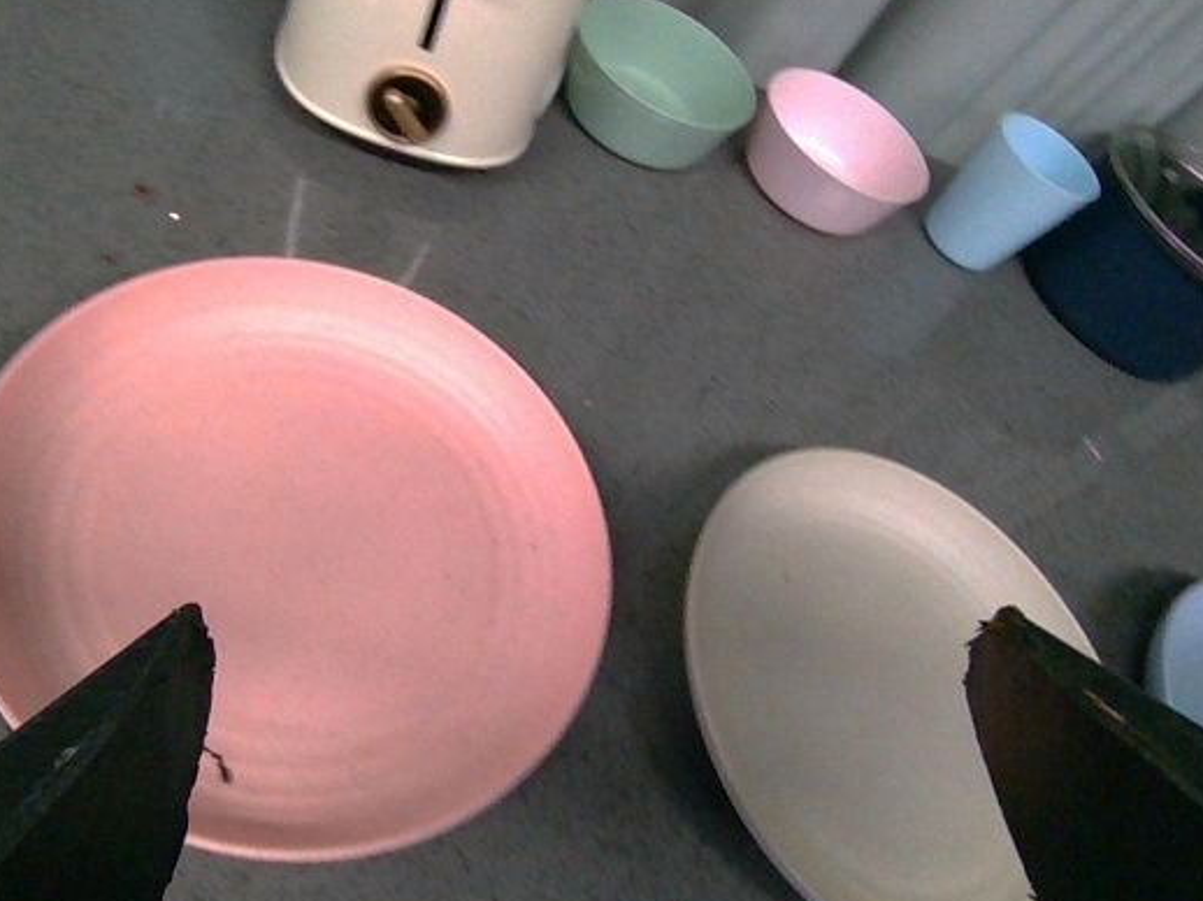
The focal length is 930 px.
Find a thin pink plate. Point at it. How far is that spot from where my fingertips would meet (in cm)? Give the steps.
Where the fingertips would meet: at (586, 643), depth ≈ 10.2 cm
Thin pink plate: at (282, 444), depth ≈ 36.3 cm
Ahead = object depth − fingertip depth = 36.3 − 10.2 = 26.1 cm
Right of the fingertips ≈ -9.6 cm
Down from the fingertips ≈ -2.3 cm
Straight-line distance = √(ahead² + right² + down²) = √(26.1² + (-9.6)² + (-2.3)²) = 27.9 cm
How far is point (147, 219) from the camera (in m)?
0.40
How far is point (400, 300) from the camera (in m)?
0.39
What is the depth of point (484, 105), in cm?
43.9
